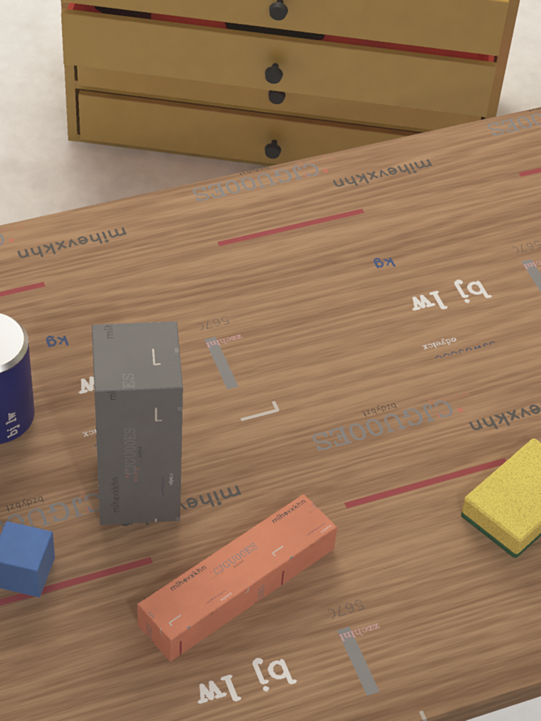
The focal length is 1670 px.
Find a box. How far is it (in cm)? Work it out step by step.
Location: (236, 577)
Endpoints: (148, 636), (324, 515)
Size in pixels = sqrt((324 - 148)^2 + (636 - 515)^2) = 214 px
Physical size ≈ 18.8 cm
Distance from the camera = focal length * physical size / size in pixels = 1670 * 18.8 / 214 = 146.7 cm
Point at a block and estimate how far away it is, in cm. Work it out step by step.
Location: (25, 558)
Endpoints: (17, 591), (32, 527)
Size in pixels = sqrt((32 - 17)^2 + (591 - 527)^2) = 66 px
Physical size ≈ 5.8 cm
Distance from the camera = focal length * physical size / size in pixels = 1670 * 5.8 / 66 = 146.8 cm
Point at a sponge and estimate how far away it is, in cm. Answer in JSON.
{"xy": [509, 502], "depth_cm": 150.3}
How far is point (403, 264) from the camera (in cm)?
172.9
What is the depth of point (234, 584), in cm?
142.3
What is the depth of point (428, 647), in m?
1.435
